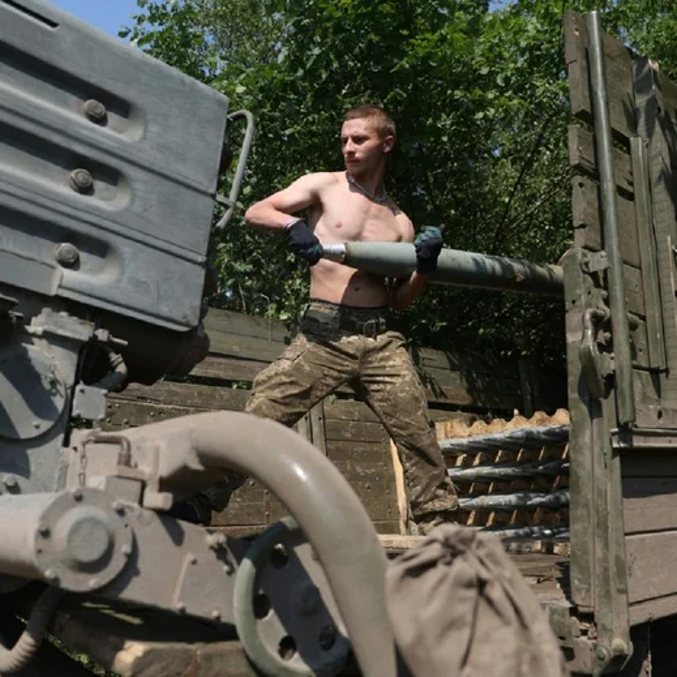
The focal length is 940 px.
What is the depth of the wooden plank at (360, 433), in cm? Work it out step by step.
Edge pixels: (325, 431), (387, 432)
True size ≈ 36.0 cm
Size in the image = √((387 − 325)² + (432 − 431)²) = 62 px
Depth = focal length × true size / size in the image = 940 × 36.0 / 62 = 545.8 cm
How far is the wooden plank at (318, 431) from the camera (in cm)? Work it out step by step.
Edge pixels: (319, 402), (325, 455)
True size ≈ 29.4 cm
Size in the image = √((325 − 319)² + (455 − 402)²) = 53 px
Depth = focal length × true size / size in the image = 940 × 29.4 / 53 = 521.4 cm
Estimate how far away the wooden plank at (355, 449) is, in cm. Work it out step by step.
Edge pixels: (326, 451), (390, 450)
True size ≈ 37.1 cm
Size in the image = √((390 − 326)² + (451 − 450)²) = 64 px
Depth = focal length × true size / size in the image = 940 × 37.1 / 64 = 544.9 cm
